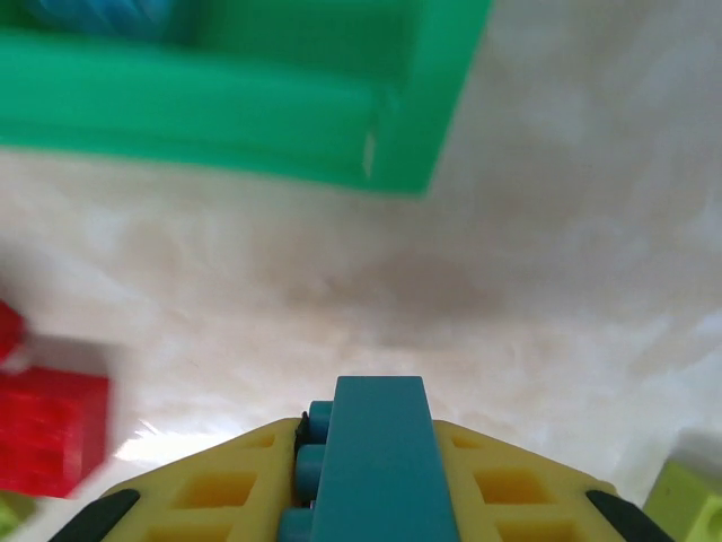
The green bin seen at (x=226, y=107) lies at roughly 9 centimeters from the camera.
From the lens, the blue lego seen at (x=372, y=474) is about 7 centimeters away.
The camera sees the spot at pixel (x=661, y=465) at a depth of 15 centimeters.
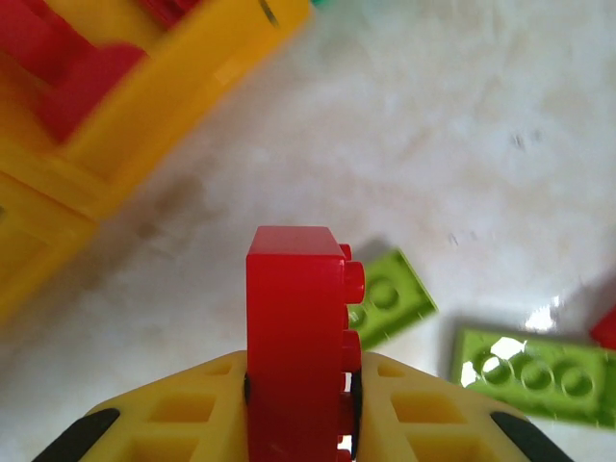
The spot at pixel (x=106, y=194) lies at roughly 14 centimeters from the camera.
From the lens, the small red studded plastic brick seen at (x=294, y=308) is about 7 centimeters away.
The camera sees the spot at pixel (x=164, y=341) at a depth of 18 centimeters.
